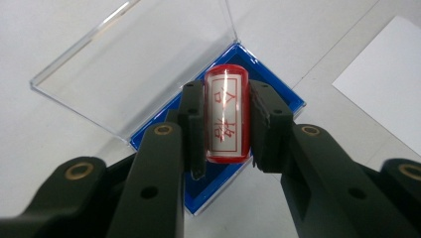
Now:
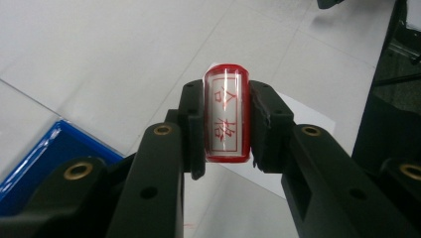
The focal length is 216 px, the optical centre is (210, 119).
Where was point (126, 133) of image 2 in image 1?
[290, 71]
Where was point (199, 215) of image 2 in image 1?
hidden
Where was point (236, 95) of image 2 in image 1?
moved
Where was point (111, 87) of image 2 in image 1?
[279, 21]
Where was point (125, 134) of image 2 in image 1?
[289, 72]
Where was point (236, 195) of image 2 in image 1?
hidden
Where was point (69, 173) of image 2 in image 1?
on the gripper
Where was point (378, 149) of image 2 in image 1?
out of view
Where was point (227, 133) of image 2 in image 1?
moved
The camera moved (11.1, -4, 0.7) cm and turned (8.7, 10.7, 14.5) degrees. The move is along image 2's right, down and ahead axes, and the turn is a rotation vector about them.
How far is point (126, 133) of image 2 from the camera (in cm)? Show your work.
Match in image 1: (290, 71)
Lens distortion: small
Without the rotation = (290, 71) rotated by (-8.7, -10.7, -14.5) degrees = (236, 93)
Disparity in x = 236 - 126 = 110 px
Pixels from centre = 236 - 210 = 26 px
Depth = (focal length * move right - pixels from centre * move ahead) / disparity = (216 * 11.1 - 26 * 0.7) / 110 = (2397.6 - 18.2) / 110 = 2379.4 / 110 = 21.6 cm
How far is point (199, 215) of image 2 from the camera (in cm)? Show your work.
Match in image 1: hidden, so can't triangulate
Estimated depth: about 19.4 cm
